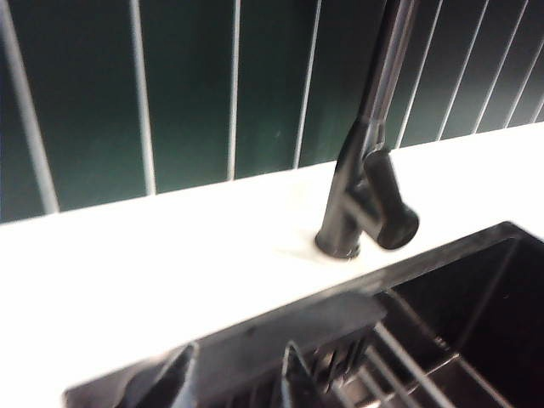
**Question:** If we only count the gripper's forward direction, how far is the faucet from the fingertips?
**Answer:** Around 22.2 cm.

**Question:** Left or right of the claw is the faucet?
**Answer:** Right.

